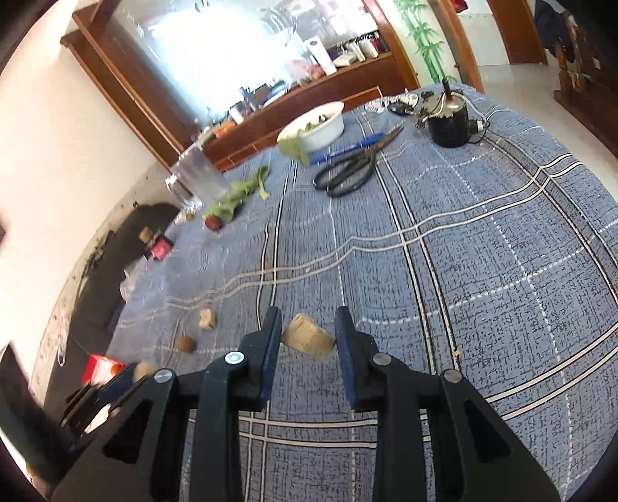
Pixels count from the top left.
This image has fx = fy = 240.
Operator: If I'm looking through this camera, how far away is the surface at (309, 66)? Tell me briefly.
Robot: The surface at (309, 66) sits about 685mm away.
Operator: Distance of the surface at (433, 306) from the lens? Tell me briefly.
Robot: Estimated at 147mm.
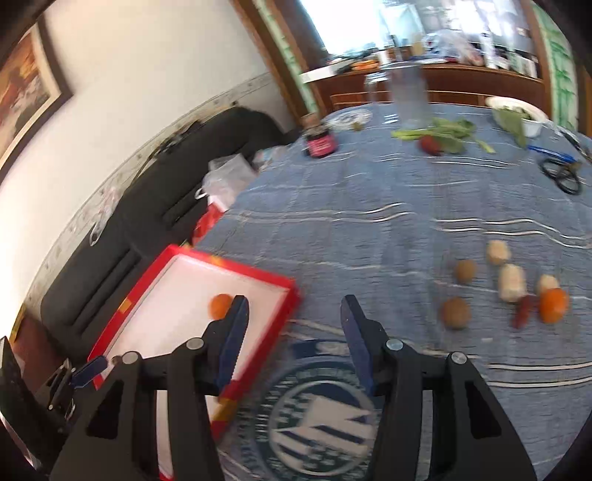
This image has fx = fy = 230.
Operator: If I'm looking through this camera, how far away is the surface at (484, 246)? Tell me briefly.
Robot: The surface at (484, 246) sits about 171mm away.
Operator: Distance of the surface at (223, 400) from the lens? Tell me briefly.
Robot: Estimated at 145mm.
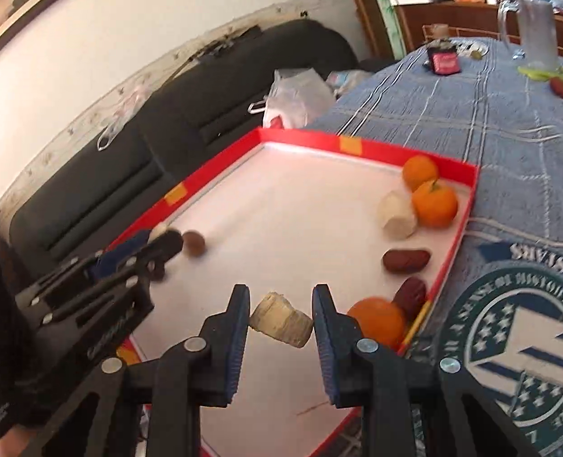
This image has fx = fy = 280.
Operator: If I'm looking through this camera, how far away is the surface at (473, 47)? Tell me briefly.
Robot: The surface at (473, 47) sits about 390mm away.
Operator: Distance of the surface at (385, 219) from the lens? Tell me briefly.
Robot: Estimated at 177mm.
